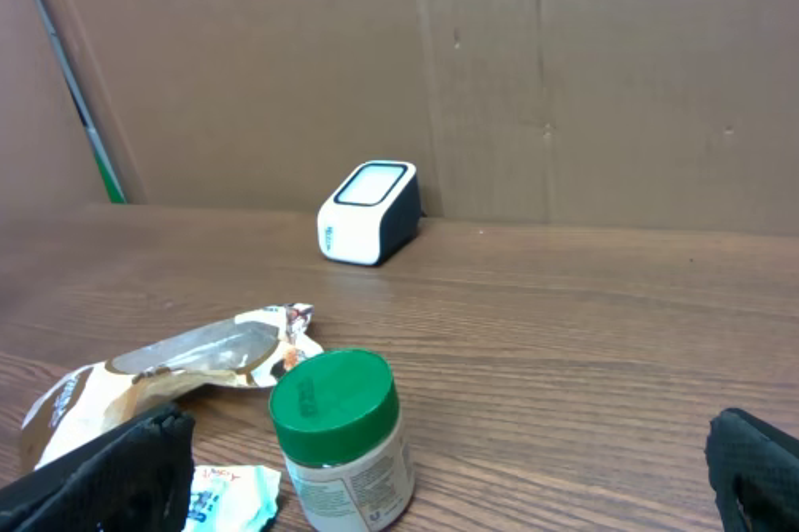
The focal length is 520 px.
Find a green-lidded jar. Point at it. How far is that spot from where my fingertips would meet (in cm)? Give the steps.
Where the fingertips would meet: at (461, 433), depth ≈ 9.5 cm
Green-lidded jar: at (334, 402), depth ≈ 26.3 cm
Ahead = object depth - fingertip depth = 26.3 - 9.5 = 16.8 cm
Right of the fingertips ≈ -6.5 cm
Down from the fingertips ≈ 4.6 cm
Straight-line distance = √(ahead² + right² + down²) = √(16.8² + (-6.5)² + 4.6²) = 18.6 cm
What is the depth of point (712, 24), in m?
0.498
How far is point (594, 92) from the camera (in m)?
0.566
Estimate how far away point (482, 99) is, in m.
0.618
